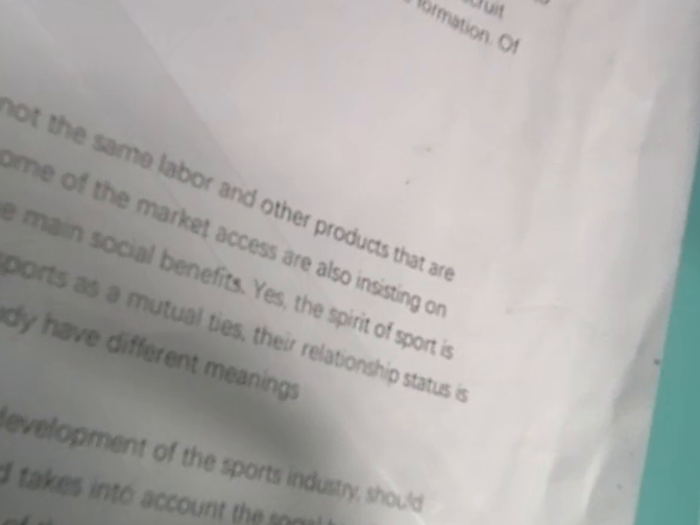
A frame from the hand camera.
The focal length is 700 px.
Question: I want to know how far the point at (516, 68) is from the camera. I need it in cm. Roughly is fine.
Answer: 14

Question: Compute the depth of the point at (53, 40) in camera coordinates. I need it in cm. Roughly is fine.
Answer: 10

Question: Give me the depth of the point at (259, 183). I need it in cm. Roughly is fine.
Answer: 11

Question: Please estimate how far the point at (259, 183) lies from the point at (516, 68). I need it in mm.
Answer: 59

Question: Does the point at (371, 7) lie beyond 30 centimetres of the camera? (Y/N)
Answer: N.

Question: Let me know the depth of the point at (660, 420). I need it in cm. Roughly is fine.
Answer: 16

